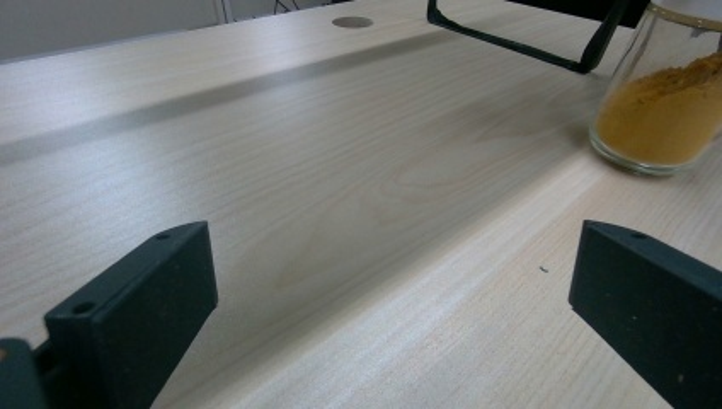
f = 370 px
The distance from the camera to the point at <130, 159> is 222 millimetres.
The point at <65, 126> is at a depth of 248 millimetres.
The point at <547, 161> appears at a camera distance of 232 millimetres.
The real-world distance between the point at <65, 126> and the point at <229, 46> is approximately 176 millimetres.
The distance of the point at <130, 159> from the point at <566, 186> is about 259 millimetres.
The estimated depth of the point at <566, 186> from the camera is 213 millimetres.
